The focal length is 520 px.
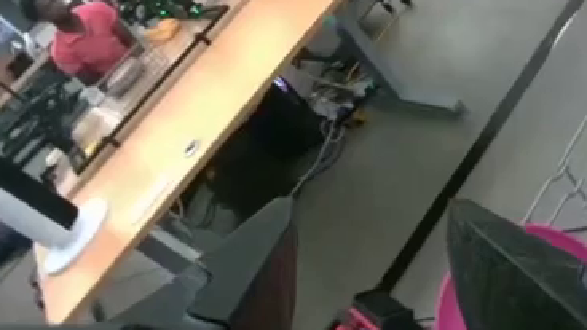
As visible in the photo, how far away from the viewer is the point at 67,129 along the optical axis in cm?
247.1

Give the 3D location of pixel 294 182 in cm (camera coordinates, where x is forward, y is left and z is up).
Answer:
(251.5, -0.8, -8.0)

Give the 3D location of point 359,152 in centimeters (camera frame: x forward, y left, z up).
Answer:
(242.6, -31.4, 6.3)

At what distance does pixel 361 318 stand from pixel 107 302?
2.200 metres

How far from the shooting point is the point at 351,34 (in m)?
2.157

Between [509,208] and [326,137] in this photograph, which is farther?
[326,137]

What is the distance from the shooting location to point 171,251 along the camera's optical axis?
1979 mm

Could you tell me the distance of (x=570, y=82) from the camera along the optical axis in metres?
1.861

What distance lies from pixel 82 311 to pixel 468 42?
1946 millimetres

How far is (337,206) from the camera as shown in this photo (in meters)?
2.297

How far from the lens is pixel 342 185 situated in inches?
92.82

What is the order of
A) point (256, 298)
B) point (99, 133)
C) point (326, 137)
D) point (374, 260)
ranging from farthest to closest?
point (326, 137) > point (99, 133) > point (374, 260) > point (256, 298)

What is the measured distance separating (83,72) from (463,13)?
74.93 inches

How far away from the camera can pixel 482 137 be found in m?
1.992

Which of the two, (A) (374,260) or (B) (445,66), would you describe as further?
(B) (445,66)

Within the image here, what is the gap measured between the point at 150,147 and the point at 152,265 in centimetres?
129.1

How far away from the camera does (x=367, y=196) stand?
86.91 inches

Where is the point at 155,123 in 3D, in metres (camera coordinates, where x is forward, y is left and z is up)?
(2.082, 0.544, 0.168)

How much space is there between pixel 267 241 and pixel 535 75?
2.175 m

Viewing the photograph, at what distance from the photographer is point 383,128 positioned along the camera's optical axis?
7.940ft

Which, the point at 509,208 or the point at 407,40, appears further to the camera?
the point at 407,40

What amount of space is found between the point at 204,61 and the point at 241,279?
2191mm

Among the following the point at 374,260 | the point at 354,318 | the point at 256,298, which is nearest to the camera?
the point at 256,298
